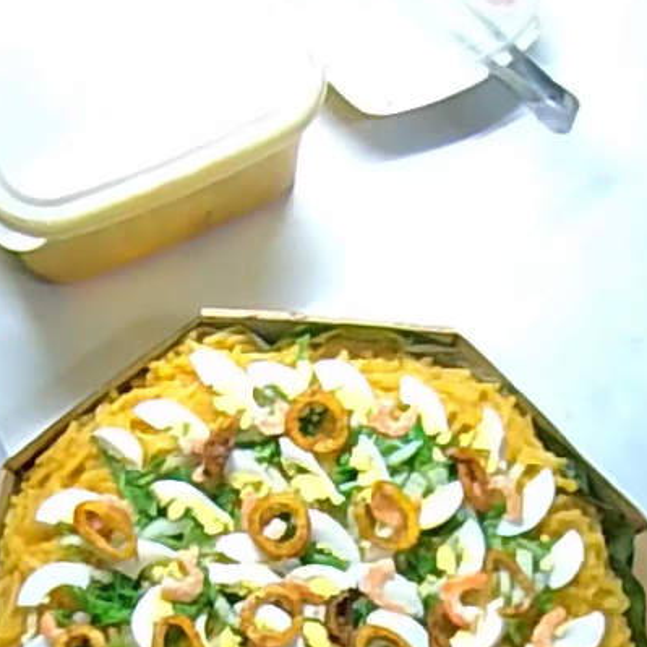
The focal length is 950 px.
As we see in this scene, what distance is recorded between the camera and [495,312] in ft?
2.073

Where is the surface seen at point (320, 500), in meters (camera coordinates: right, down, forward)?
(-0.002, 0.097, 0.518)

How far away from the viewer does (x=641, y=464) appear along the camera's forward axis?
1.936ft

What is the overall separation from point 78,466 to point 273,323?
14.0cm

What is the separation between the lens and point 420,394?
0.548 m

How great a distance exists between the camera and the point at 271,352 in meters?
0.554

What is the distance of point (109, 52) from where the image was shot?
23.27 inches

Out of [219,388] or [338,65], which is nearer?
[219,388]

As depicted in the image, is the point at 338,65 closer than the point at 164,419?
No

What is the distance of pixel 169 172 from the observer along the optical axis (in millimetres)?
524

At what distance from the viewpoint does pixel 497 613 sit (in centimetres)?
49.7

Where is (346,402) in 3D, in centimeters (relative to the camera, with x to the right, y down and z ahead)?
(1.2, 4.5, 53.8)

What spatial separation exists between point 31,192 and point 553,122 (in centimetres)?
32.9

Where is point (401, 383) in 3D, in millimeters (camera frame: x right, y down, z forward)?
(43, 35, 552)

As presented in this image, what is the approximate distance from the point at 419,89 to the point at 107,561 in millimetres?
359

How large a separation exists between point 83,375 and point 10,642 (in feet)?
0.583

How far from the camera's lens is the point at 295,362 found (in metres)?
0.552

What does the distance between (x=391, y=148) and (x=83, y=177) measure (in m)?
0.210

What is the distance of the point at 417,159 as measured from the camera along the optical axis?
0.647 meters

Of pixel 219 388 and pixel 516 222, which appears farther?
pixel 516 222

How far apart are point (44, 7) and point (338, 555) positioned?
37.6 cm
